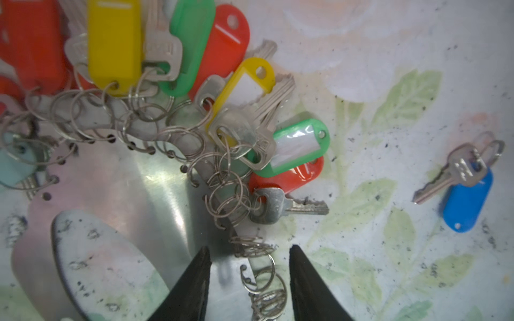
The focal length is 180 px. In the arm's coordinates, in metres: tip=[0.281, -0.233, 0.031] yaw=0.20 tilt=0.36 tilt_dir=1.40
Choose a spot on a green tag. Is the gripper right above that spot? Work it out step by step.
Green tag: pixel (191, 22)
Where the gripper would land: (244, 236)
Gap right in the image ~ -0.026 m
Gap up in the image ~ 0.109 m
Image right, in the arm's axes = (cos(yaw), sin(yaw)) = (cos(0.20), sin(0.20)) = (0.980, 0.199)
Image up, in the arm's axes = (-sin(yaw), cos(yaw)) = (-0.199, 0.980)
Move = gap right * image right + gap up * image up = -0.026 * (0.980, 0.199) + 0.109 * (-0.199, 0.980) = (-0.047, 0.102) m
New position = tip + move = (0.281, -0.233) + (-0.047, 0.102) = (0.234, -0.131) m
Distance to move = sqrt((-0.047)**2 + 0.102**2) = 0.112 m
Lined up (within 0.02 m)? 0.112 >= 0.02, so no
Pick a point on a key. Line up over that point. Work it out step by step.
Key: pixel (281, 206)
Where the gripper would land: (244, 236)
Gap right in the image ~ 0.022 m
Gap up in the image ~ 0.018 m
Image right, in the arm's axes = (cos(yaw), sin(yaw)) = (cos(0.20), sin(0.20)) = (0.980, 0.199)
Image up, in the arm's axes = (-sin(yaw), cos(yaw)) = (-0.199, 0.980)
Move = gap right * image right + gap up * image up = 0.022 * (0.980, 0.199) + 0.018 * (-0.199, 0.980) = (0.018, 0.022) m
New position = tip + move = (0.281, -0.233) + (0.018, 0.022) = (0.299, -0.211) m
Distance to move = sqrt(0.018**2 + 0.022**2) = 0.028 m
Already lined up (within 0.02 m)? 0.028 >= 0.02, so no
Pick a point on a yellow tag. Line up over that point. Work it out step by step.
Yellow tag: pixel (115, 45)
Where the gripper would land: (244, 236)
Gap right in the image ~ -0.060 m
Gap up in the image ~ 0.098 m
Image right, in the arm's axes = (cos(yaw), sin(yaw)) = (cos(0.20), sin(0.20)) = (0.980, 0.199)
Image up, in the arm's axes = (-sin(yaw), cos(yaw)) = (-0.199, 0.980)
Move = gap right * image right + gap up * image up = -0.060 * (0.980, 0.199) + 0.098 * (-0.199, 0.980) = (-0.078, 0.084) m
New position = tip + move = (0.281, -0.233) + (-0.078, 0.084) = (0.203, -0.149) m
Distance to move = sqrt((-0.078)**2 + 0.084**2) = 0.115 m
Already lined up (within 0.02 m)? 0.115 >= 0.02, so no
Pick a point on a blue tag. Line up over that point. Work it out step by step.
Blue tag: pixel (457, 216)
Where the gripper would land: (244, 236)
Gap right in the image ~ 0.148 m
Gap up in the image ~ 0.006 m
Image right, in the arm's axes = (cos(yaw), sin(yaw)) = (cos(0.20), sin(0.20)) = (0.980, 0.199)
Image up, in the arm's axes = (-sin(yaw), cos(yaw)) = (-0.199, 0.980)
Move = gap right * image right + gap up * image up = 0.148 * (0.980, 0.199) + 0.006 * (-0.199, 0.980) = (0.144, 0.035) m
New position = tip + move = (0.281, -0.233) + (0.144, 0.035) = (0.425, -0.198) m
Distance to move = sqrt(0.144**2 + 0.035**2) = 0.148 m
Already lined up (within 0.02 m)? 0.148 >= 0.02, so no
